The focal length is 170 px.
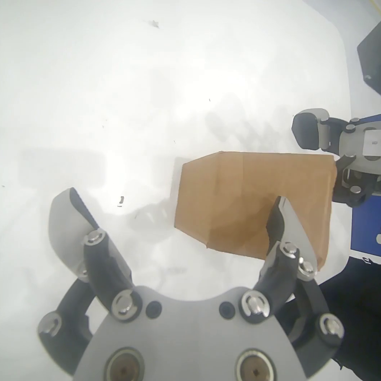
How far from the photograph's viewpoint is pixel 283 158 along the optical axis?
12.7 centimetres

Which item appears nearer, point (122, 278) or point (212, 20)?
point (122, 278)

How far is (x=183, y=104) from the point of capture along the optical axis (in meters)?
0.209

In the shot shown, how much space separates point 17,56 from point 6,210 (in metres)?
0.139

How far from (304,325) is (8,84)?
265 mm

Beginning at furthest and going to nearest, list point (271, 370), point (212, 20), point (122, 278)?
1. point (212, 20)
2. point (122, 278)
3. point (271, 370)

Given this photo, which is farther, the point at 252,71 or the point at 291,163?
the point at 252,71

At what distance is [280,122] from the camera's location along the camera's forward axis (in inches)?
11.03

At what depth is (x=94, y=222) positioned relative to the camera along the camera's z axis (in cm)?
8.6

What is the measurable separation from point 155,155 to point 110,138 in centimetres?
4.9

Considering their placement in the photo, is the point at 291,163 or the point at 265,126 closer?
the point at 291,163

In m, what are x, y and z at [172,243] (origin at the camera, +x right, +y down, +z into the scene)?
(-0.022, 0.063, 0.206)

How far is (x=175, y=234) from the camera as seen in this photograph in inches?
8.17

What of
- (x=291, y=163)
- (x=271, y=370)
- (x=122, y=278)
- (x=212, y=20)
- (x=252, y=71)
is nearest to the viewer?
(x=271, y=370)

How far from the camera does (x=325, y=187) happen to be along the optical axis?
0.124 meters

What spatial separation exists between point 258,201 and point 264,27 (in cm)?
31.6

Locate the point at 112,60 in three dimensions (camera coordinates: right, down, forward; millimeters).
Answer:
(-82, -136, 174)

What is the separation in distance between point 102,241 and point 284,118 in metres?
0.321

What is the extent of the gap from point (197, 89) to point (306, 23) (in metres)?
0.325

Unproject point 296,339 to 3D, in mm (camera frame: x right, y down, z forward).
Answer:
(41, 58, 62)

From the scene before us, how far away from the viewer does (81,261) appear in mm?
73

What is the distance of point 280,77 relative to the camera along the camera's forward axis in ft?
0.920

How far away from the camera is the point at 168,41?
0.199 meters
